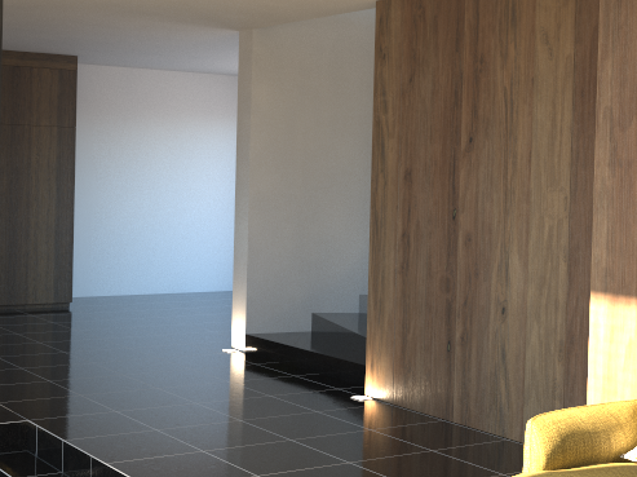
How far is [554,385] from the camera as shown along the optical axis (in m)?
6.42

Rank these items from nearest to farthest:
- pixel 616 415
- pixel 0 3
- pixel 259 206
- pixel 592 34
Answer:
pixel 616 415 < pixel 592 34 < pixel 0 3 < pixel 259 206

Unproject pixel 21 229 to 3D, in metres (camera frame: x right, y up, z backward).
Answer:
(-3.10, 0.10, -11.91)

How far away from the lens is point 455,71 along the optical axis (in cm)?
707

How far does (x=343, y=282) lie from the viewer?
990cm

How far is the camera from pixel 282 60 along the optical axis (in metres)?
9.58

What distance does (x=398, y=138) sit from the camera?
7.54 meters

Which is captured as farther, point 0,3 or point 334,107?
point 334,107

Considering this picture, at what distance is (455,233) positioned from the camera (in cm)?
709

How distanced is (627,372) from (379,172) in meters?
3.08

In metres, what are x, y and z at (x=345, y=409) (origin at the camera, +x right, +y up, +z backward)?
(0.17, -1.10, -7.44)

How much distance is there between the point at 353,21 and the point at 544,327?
164 inches

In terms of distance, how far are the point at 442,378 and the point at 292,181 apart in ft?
9.87

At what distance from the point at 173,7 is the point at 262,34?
4.49ft

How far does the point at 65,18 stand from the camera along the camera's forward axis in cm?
907

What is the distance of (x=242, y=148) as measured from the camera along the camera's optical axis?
31.5ft

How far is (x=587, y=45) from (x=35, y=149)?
23.8ft

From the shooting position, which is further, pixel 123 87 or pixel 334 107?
pixel 123 87

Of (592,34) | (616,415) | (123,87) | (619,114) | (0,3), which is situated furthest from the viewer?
(123,87)

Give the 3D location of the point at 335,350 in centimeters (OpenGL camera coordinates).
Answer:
(13, -86, -883)

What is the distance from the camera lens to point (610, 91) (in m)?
5.01

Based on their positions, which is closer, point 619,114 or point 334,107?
point 619,114

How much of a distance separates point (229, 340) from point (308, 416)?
3.16 meters
